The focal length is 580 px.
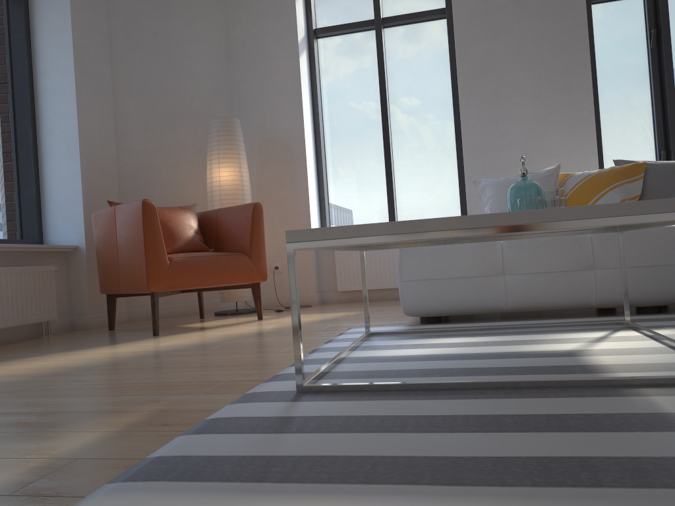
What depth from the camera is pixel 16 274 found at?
11.6 feet

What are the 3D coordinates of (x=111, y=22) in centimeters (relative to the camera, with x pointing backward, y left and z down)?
(-462, 178, -182)

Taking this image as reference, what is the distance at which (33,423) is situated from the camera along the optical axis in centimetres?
147

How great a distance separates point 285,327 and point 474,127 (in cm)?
238

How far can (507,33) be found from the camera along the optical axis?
461cm

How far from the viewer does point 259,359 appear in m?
2.25

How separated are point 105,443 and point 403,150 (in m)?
4.36

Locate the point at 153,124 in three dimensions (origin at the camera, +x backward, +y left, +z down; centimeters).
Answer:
(-476, 149, -104)

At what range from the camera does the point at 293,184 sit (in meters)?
5.00

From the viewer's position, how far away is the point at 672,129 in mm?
4663

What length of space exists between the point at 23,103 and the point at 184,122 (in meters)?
1.20

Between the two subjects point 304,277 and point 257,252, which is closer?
point 257,252

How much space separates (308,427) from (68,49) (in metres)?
3.93

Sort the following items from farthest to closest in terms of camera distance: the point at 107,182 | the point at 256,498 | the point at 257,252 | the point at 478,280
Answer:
the point at 107,182, the point at 257,252, the point at 478,280, the point at 256,498

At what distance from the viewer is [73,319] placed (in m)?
4.14

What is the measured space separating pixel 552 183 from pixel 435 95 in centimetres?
200

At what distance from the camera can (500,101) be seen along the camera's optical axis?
4.63 m

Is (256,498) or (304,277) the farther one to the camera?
(304,277)

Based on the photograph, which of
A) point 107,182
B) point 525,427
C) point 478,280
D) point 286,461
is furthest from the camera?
point 107,182

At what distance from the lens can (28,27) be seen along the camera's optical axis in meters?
4.21

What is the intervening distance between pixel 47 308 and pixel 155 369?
201 cm

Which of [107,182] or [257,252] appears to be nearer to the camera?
[257,252]

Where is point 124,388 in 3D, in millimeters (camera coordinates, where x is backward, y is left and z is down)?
(-1852, 676, 429)
